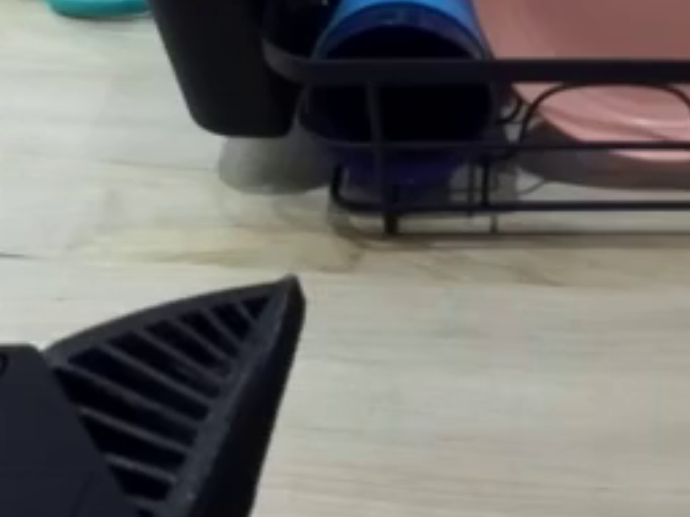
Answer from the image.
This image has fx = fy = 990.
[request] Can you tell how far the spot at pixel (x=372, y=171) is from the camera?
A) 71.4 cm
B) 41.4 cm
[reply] B) 41.4 cm
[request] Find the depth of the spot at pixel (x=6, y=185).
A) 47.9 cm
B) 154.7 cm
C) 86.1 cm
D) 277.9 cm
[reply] A) 47.9 cm
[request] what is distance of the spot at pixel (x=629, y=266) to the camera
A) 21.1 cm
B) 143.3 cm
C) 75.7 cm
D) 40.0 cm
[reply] D) 40.0 cm
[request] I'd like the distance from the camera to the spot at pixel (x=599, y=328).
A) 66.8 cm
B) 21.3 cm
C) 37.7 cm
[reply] C) 37.7 cm
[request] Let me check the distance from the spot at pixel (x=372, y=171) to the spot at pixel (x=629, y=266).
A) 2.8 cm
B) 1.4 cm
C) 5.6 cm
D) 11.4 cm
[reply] D) 11.4 cm
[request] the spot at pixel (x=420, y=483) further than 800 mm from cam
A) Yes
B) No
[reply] B) No
